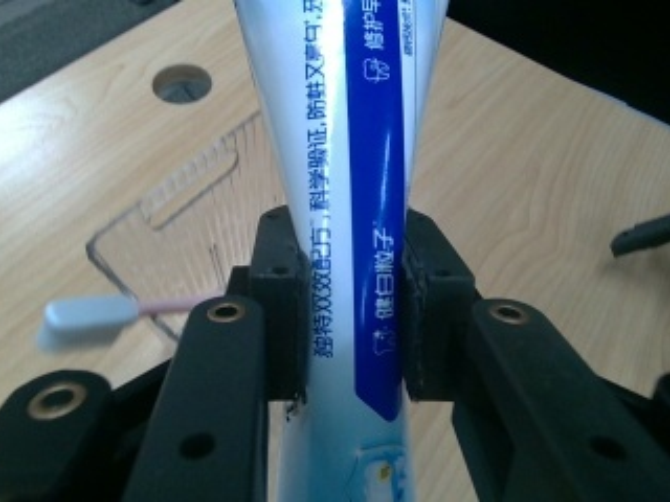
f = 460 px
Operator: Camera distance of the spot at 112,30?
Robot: The camera is 125.7 cm from the spot at 112,30.
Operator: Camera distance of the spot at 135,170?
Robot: The camera is 32.3 cm from the spot at 135,170.
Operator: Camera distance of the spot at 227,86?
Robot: The camera is 37.6 cm from the spot at 227,86.
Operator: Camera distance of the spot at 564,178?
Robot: The camera is 37.0 cm from the spot at 564,178.
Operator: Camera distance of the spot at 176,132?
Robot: The camera is 34.5 cm from the spot at 176,132.
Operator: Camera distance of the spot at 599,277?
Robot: The camera is 32.8 cm from the spot at 599,277.
